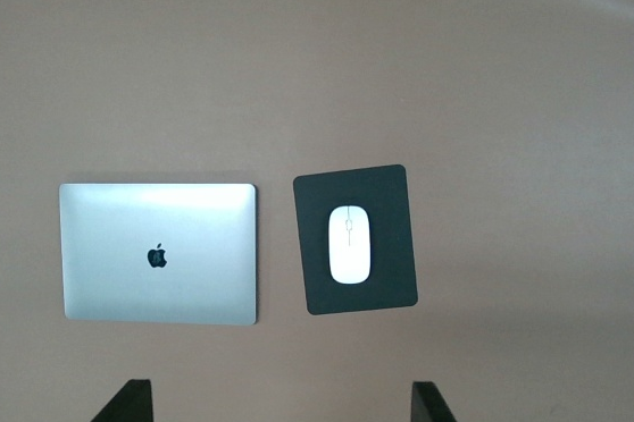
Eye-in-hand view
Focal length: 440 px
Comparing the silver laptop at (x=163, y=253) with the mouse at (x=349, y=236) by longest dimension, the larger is the silver laptop.
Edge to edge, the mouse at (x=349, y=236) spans 5.9 centimetres.
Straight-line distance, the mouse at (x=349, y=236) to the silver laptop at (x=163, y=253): 28.1 centimetres.
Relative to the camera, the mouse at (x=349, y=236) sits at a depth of 63.3 centimetres.
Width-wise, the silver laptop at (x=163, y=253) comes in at 20.9 centimetres.
